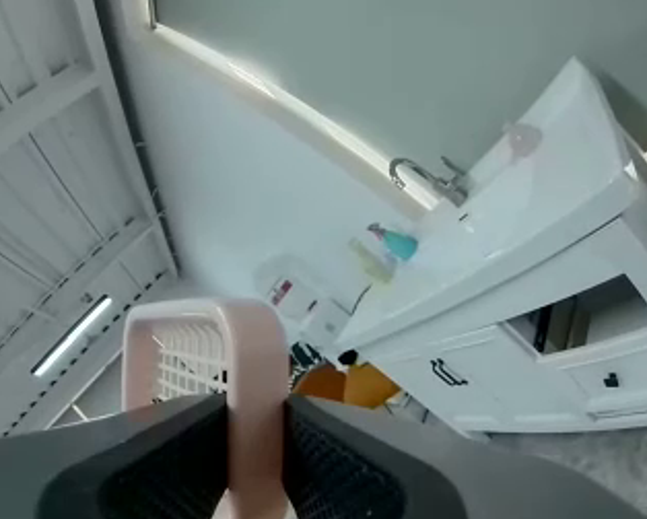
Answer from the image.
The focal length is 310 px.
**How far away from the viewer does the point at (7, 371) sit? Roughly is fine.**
210 cm.

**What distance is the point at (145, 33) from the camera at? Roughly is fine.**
127 cm.

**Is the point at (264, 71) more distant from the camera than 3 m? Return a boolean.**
False

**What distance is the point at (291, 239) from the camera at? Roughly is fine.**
188 cm.

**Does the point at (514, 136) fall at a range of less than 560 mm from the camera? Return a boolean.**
False

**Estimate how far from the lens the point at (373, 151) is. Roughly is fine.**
129 cm.

